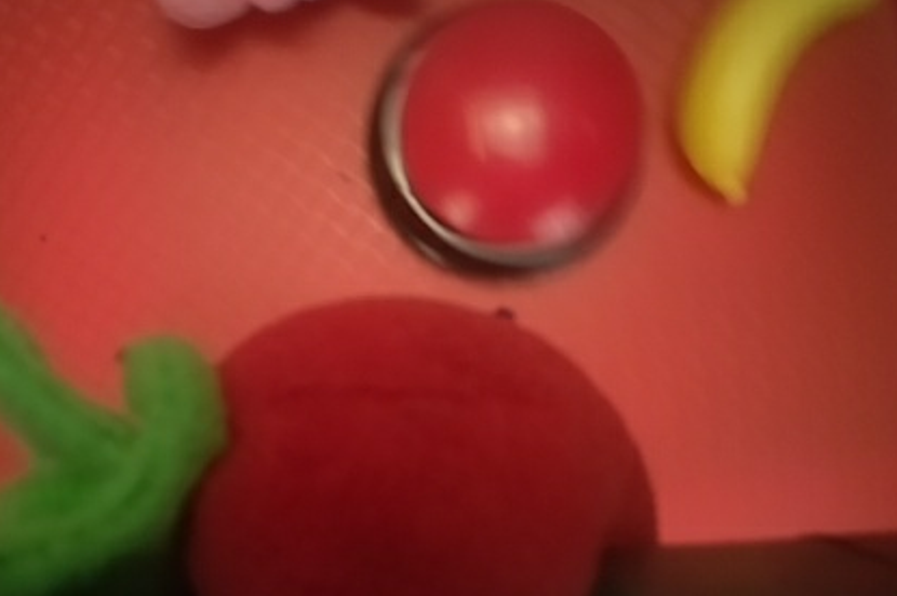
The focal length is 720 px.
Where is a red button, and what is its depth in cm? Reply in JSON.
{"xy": [513, 119], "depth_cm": 19.2}
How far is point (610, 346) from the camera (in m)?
0.24
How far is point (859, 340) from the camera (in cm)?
24.1
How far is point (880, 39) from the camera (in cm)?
22.4
